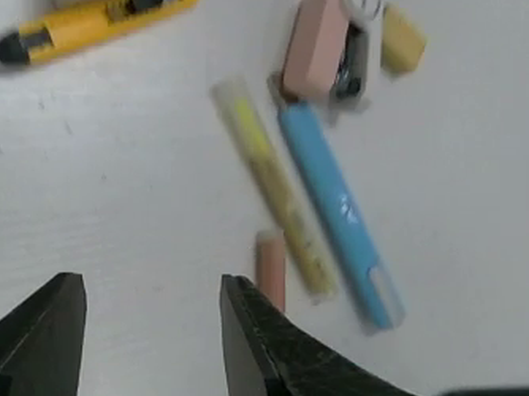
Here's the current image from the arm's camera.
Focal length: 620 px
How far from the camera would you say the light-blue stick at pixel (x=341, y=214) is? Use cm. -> 30.9
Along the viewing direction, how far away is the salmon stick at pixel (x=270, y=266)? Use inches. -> 11.4
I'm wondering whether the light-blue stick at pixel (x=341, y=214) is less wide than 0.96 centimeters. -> No
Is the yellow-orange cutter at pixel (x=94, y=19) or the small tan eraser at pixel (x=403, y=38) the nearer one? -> yellow-orange cutter
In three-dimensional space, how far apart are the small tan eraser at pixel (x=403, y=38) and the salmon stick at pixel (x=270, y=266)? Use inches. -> 5.8
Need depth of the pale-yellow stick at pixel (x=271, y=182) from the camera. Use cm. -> 29.4
